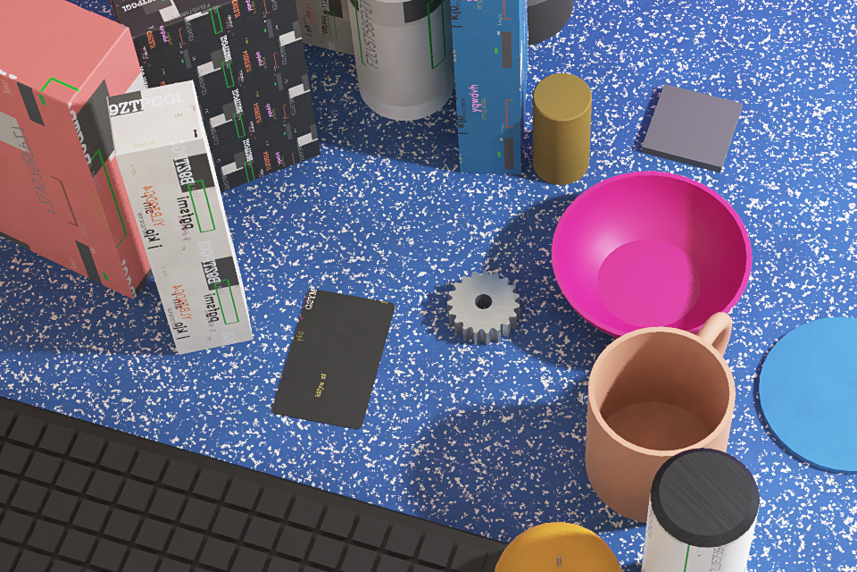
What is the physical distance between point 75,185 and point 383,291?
7.85 inches

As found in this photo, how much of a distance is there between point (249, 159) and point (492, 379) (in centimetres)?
20.6

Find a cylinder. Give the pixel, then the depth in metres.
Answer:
(561,128), 1.173 metres

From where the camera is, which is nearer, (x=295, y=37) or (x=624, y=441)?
(x=624, y=441)

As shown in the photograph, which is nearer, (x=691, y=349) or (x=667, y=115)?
(x=691, y=349)

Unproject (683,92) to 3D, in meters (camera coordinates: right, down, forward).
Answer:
(0.160, -0.121, 1.249)

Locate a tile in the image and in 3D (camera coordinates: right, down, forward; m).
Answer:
(692, 128), at (0.164, -0.098, 1.235)

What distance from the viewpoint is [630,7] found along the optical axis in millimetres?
1294

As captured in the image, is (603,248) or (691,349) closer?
(691,349)

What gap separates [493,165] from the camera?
122.4 centimetres

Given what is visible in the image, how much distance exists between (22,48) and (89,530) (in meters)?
0.268

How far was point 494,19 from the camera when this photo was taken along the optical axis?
1.101 m

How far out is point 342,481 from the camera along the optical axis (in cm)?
112.8

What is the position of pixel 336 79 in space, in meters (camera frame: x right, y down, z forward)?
(-0.059, -0.132, 1.275)

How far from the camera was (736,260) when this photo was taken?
1.163 metres

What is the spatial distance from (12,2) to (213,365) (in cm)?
24.5

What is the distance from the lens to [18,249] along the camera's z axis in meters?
1.219

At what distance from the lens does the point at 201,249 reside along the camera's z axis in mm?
1086

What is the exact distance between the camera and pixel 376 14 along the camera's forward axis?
1.169m
